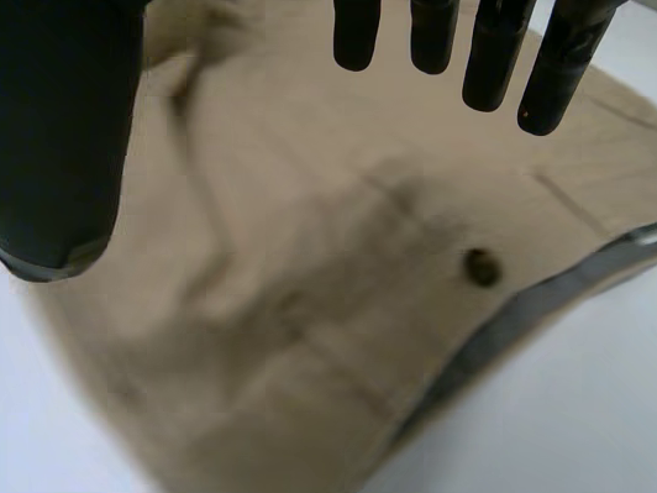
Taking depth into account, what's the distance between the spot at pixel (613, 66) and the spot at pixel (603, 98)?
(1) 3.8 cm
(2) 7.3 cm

2

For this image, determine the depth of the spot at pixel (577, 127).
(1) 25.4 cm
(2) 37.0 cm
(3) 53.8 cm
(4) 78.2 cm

2

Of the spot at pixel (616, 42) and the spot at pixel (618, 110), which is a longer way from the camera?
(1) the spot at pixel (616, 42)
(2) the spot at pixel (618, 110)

1

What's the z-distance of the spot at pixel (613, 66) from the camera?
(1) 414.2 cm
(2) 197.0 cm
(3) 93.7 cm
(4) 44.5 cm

4

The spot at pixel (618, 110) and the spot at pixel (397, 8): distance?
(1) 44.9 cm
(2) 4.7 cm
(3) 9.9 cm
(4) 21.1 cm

4

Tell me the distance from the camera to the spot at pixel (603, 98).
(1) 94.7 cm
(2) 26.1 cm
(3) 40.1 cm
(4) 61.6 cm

3

